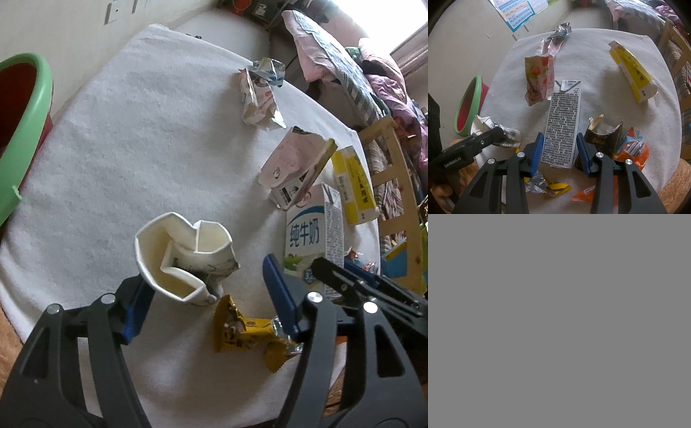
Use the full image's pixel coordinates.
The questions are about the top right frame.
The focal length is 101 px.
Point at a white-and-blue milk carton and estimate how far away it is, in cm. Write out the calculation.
Pixel: (562, 121)
Opposite edges: (547, 121), (578, 125)
Size in the image = √((578 − 547)² + (125 − 121)²) = 31 px
Actual size ≈ 3.7 cm
Distance from the camera = focal length × actual size ÷ size in the image = 101 × 3.7 ÷ 31 = 12.1 cm
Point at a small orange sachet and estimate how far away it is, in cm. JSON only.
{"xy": [584, 194], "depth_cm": 10.4}
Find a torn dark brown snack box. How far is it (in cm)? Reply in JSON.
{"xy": [603, 140], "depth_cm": 12.2}
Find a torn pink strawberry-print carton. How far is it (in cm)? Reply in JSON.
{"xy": [538, 80], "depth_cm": 13.1}
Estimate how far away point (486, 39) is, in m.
0.384
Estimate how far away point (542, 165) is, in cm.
15.5
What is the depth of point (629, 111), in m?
0.142
